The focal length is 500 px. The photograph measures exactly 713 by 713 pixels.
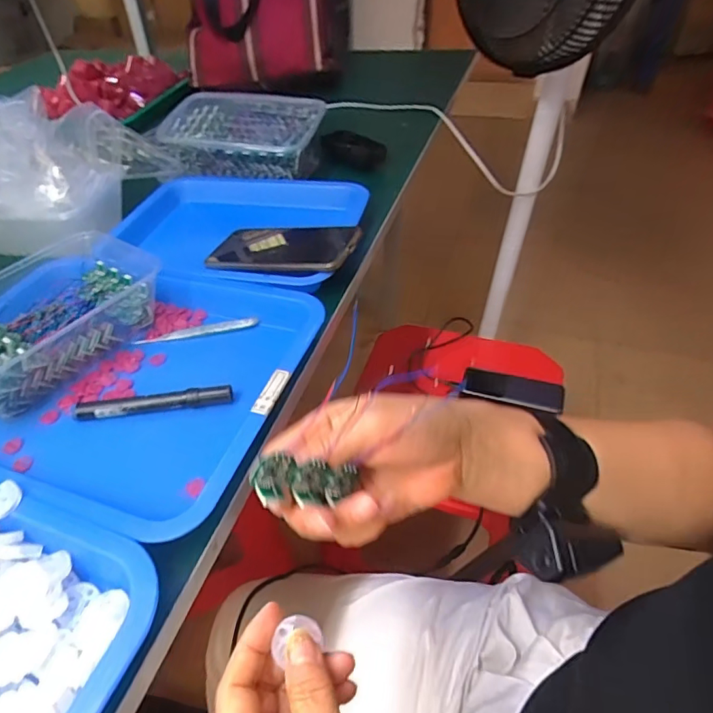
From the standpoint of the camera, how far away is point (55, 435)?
0.381 metres

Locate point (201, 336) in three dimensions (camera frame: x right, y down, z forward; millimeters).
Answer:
(-149, -18, 465)

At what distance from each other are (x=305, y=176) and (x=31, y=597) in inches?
21.33

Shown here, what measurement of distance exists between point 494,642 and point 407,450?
285 millimetres

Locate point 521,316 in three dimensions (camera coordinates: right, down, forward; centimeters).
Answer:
(51.8, -12.2, 166.6)

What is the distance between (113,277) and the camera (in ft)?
1.584

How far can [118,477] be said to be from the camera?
0.371m

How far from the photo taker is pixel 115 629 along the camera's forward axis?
0.816ft

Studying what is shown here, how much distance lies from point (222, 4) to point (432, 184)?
0.875 meters

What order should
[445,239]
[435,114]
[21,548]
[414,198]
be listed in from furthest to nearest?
[445,239]
[414,198]
[435,114]
[21,548]

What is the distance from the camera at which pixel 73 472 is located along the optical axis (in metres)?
0.363

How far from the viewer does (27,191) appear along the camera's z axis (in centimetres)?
51.4

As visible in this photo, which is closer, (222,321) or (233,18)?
(222,321)

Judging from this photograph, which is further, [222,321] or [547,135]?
[547,135]

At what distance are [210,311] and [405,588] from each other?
1.179 feet

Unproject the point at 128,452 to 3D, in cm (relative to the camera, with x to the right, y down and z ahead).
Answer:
(-18.7, 8.0, 38.6)

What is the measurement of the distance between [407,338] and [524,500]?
0.555 meters

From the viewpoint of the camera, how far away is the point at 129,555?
0.899ft

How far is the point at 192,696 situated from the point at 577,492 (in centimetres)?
80.5

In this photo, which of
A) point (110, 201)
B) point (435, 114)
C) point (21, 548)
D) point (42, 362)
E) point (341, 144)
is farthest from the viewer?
point (435, 114)

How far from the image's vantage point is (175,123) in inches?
26.92

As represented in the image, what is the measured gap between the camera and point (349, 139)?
0.722 m

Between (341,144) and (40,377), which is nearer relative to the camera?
(40,377)
